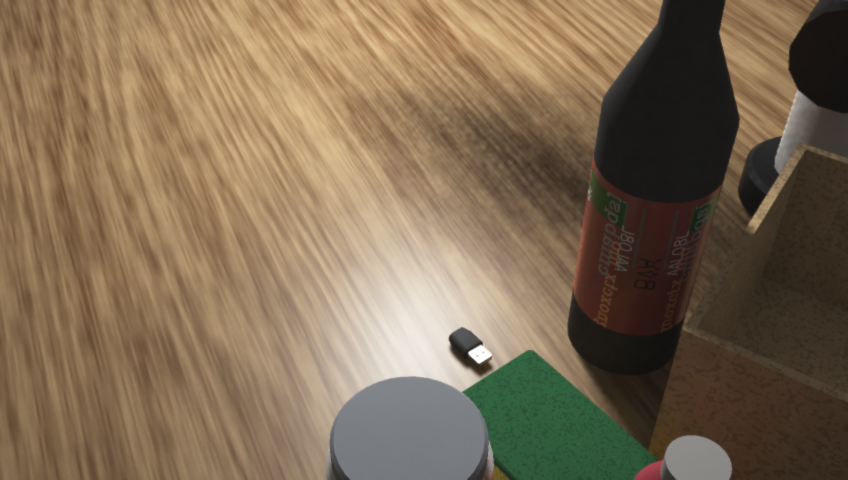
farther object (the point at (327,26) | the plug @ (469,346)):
the point at (327,26)
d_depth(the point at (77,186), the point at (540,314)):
11cm
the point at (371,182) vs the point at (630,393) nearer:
the point at (630,393)
